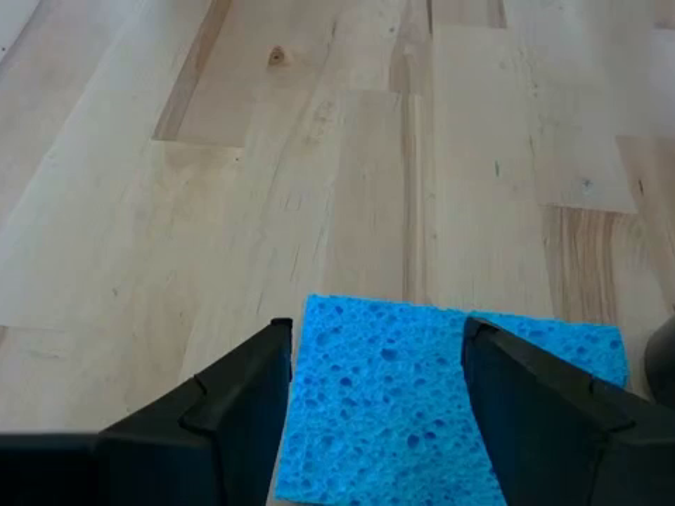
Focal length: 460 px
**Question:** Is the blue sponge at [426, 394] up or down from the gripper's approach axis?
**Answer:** Down

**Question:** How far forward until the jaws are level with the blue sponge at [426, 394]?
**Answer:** 0.020m

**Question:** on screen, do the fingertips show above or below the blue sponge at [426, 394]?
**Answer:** Above

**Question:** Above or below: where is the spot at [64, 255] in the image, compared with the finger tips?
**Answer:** Above

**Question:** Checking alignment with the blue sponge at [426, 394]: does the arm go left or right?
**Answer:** Right

